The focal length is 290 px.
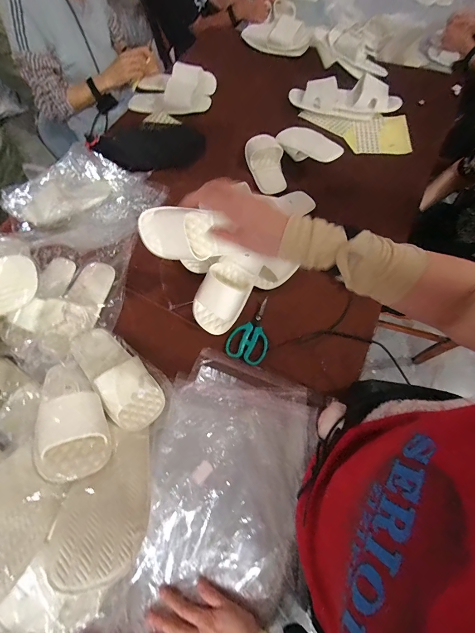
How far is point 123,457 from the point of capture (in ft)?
1.565

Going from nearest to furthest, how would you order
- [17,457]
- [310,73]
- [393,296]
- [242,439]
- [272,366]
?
1. [393,296]
2. [17,457]
3. [242,439]
4. [272,366]
5. [310,73]

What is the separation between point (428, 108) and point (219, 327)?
995mm

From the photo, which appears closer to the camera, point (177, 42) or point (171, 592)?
point (171, 592)

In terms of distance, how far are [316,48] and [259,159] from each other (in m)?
0.556

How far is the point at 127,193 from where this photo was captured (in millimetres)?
813

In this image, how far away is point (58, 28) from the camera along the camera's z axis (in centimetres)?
87.2

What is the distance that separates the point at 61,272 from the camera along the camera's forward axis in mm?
724

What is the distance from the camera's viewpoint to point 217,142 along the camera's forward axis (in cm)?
90.8

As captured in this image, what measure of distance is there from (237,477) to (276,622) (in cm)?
20.1

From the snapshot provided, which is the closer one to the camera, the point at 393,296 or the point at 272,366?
the point at 393,296

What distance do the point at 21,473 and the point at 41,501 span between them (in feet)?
0.179

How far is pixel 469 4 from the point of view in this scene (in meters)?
1.466

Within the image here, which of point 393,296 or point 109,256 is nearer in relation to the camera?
point 393,296

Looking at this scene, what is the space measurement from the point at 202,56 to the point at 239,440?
4.457 ft

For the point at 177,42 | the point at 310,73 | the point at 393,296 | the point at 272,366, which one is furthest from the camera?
the point at 177,42

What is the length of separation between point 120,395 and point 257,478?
0.290 m

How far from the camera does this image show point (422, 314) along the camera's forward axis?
0.350 metres

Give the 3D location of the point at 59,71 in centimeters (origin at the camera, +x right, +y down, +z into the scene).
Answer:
(-55.5, -76.4, 91.9)

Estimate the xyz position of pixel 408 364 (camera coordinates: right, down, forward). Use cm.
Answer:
(76.3, 21.6, 131.8)

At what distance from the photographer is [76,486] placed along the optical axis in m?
0.424

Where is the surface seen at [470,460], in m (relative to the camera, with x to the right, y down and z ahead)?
(0.164, 0.101, 0.208)

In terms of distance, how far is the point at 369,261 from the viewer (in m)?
0.314
